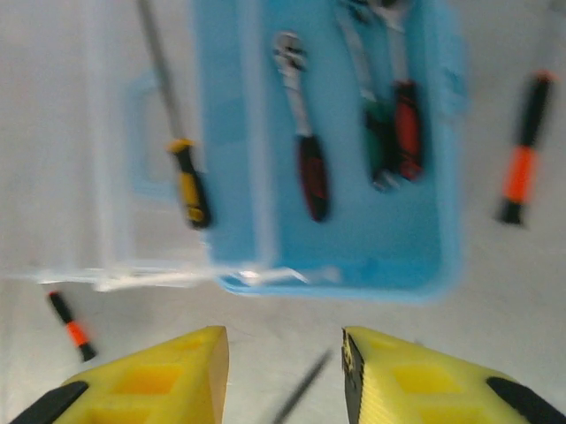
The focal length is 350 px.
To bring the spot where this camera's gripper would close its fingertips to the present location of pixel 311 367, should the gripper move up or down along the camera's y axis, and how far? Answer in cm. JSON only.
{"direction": "down", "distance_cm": 9.2}

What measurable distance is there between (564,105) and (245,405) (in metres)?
0.334

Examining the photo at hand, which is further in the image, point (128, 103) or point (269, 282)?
point (128, 103)

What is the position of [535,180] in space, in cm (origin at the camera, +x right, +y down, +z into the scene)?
(16.3, -2.1, 21.9)

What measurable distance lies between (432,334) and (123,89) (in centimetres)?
36.6

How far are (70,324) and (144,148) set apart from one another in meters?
0.226

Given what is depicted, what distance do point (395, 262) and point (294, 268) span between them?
81 millimetres

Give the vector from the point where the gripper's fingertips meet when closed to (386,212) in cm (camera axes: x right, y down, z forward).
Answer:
(7.7, -3.6, 16.3)

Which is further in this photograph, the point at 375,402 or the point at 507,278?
the point at 507,278

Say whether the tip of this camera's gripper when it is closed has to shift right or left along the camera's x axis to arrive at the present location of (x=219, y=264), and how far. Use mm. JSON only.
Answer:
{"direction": "left", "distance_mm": 39}

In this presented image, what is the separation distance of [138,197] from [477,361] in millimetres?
328

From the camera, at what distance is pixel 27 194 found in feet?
1.430

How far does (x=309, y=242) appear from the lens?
0.923 feet

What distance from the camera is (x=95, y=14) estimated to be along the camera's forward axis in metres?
0.374

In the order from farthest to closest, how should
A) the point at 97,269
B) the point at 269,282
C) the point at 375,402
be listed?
the point at 97,269 > the point at 269,282 > the point at 375,402

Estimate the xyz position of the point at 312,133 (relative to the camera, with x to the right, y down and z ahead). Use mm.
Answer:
(26, -60, 264)

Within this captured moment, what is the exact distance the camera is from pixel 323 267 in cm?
27.7

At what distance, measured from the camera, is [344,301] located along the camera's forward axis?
0.895 ft

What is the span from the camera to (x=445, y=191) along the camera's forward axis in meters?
0.237

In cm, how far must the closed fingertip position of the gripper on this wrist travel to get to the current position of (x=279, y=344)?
21.9

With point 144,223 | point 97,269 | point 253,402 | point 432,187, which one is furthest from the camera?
point 97,269

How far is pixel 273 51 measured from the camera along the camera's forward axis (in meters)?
0.288

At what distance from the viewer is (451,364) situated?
2.68 inches

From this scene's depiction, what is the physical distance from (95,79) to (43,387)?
38.5 cm

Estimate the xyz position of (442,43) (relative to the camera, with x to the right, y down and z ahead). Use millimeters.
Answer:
(112, -117, 236)

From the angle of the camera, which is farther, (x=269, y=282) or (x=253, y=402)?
(x=253, y=402)

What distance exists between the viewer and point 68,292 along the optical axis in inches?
16.16
